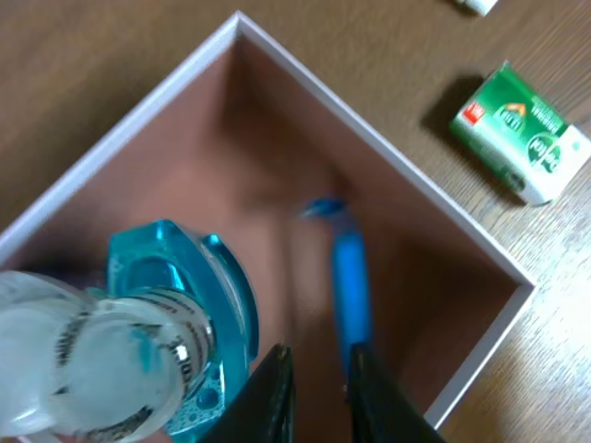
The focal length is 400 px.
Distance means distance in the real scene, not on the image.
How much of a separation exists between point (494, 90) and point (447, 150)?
0.05m

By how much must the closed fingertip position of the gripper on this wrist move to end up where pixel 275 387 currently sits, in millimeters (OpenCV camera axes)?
(-10, -4, -21)

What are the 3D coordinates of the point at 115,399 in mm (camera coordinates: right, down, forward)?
(-38, 37, 86)

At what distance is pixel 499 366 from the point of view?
0.876ft

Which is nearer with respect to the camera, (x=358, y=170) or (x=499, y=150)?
(x=358, y=170)

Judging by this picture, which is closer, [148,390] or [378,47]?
[148,390]

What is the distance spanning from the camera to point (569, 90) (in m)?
0.29

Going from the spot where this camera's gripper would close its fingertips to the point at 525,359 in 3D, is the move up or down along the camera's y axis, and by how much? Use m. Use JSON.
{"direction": "down", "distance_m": 0.064}

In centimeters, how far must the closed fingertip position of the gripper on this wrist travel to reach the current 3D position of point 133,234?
7.9

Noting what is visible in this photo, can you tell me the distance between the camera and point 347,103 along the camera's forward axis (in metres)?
0.28

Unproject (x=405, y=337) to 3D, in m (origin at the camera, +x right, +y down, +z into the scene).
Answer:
(0.074, 0.078, 0.262)

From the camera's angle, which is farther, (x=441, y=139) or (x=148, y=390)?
(x=441, y=139)

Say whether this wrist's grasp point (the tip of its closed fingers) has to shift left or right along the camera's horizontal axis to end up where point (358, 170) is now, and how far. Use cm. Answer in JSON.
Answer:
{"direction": "right", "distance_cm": 3.2}

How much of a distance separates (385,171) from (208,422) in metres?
0.14

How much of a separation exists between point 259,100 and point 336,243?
4.31 inches

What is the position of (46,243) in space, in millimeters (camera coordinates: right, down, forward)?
(-120, 10, 201)

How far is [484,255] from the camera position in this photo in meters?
0.19

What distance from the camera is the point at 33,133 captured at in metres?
0.27

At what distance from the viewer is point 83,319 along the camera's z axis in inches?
3.60

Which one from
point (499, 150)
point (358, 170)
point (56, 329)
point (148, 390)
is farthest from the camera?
point (499, 150)

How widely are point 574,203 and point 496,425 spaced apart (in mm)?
170

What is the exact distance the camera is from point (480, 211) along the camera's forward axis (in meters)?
0.28

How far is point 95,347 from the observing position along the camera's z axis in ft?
0.29

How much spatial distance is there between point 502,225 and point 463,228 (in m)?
0.11

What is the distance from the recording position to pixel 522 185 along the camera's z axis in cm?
26.2

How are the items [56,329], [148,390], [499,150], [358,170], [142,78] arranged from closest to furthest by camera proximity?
[148,390] → [56,329] → [358,170] → [499,150] → [142,78]

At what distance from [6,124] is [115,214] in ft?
0.33
